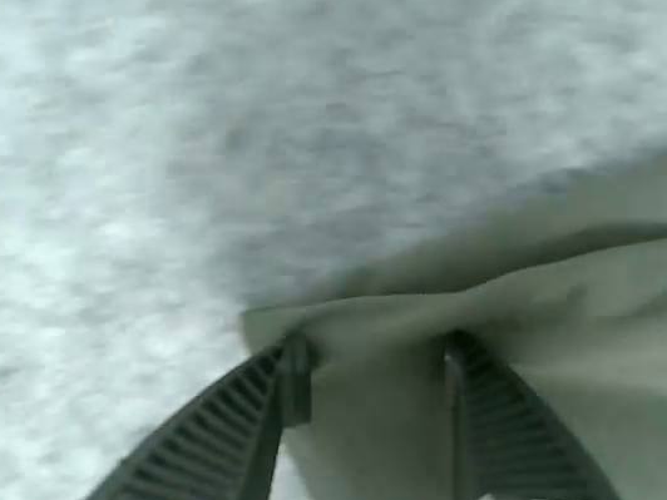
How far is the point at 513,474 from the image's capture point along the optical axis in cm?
8.5

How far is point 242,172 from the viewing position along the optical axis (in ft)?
0.403

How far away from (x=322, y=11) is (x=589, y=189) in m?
0.067

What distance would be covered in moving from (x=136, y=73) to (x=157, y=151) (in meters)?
0.016

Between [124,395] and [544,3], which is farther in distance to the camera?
[124,395]

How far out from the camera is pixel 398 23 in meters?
0.115

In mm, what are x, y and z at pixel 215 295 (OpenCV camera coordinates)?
(-27, 10, 129)

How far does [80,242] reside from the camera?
12.7 cm

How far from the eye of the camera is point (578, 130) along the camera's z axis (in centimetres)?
12.0

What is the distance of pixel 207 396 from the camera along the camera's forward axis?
0.341 ft

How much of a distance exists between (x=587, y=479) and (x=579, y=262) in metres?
0.046

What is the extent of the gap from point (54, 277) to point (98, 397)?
0.099 ft

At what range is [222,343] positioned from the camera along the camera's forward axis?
132 millimetres

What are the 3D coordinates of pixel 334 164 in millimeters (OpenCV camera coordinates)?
(0, -18, 122)

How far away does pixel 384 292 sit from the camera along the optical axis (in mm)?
126

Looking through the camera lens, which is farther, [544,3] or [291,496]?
[291,496]

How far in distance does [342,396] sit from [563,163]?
0.228 ft

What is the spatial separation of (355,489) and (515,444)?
51 mm

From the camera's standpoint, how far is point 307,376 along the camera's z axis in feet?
0.381

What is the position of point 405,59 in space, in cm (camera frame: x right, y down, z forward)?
(1.5, -3.9, 11.7)
